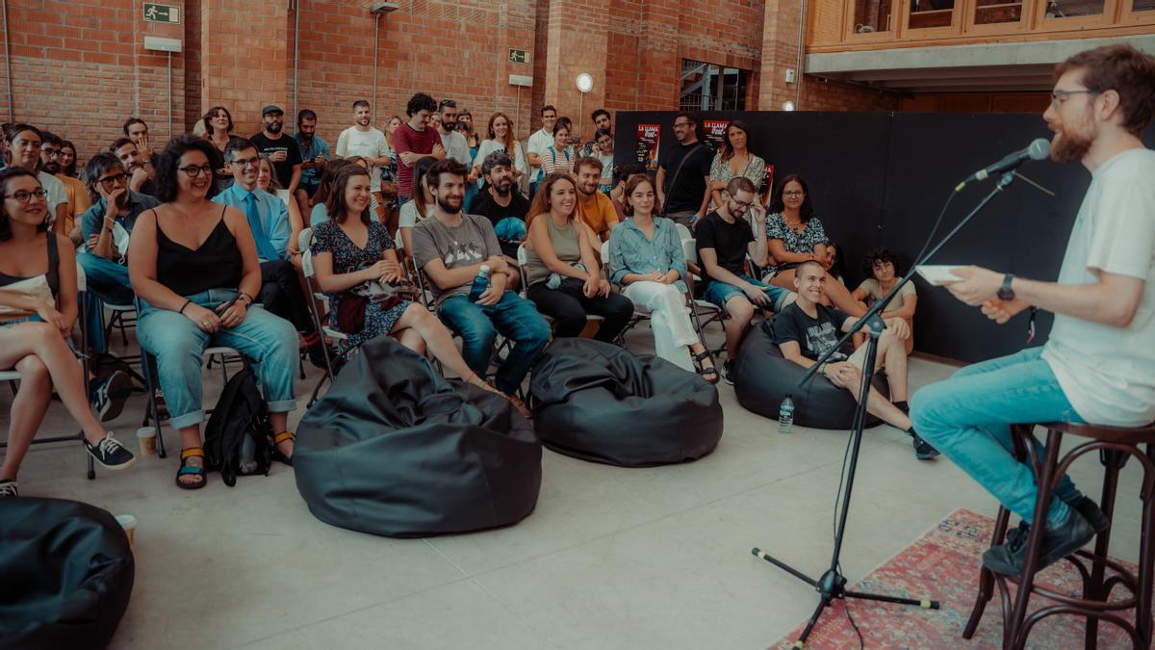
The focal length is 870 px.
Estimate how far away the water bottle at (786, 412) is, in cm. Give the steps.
Edges: (788, 395), (784, 433)
True span parallel to the image plane ≈ 19.6 cm
Span in pixels = √((788 - 784)² + (433 - 395)²) = 38 px
Depth = focal length · true span / span in pixels = 870 · 19.6 / 38 = 448.7 cm
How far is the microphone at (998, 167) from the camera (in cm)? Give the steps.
Edges: (956, 186), (1050, 150)
True span parallel to the image plane ≈ 25.1 cm
Span in pixels = √((1050 - 956)² + (186 - 150)²) = 101 px
Depth = focal length · true span / span in pixels = 870 · 25.1 / 101 = 216.2 cm
